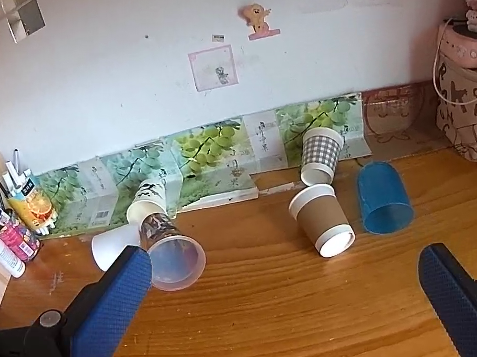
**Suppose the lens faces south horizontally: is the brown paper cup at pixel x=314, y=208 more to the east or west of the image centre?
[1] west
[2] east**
1

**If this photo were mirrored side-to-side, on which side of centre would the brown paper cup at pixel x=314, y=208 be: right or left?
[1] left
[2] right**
1

